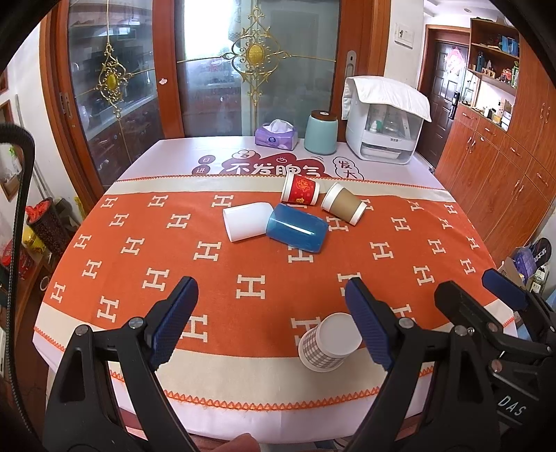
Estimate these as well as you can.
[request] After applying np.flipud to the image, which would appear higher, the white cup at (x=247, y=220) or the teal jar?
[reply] the white cup
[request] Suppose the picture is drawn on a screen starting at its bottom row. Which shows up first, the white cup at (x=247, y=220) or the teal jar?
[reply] the white cup
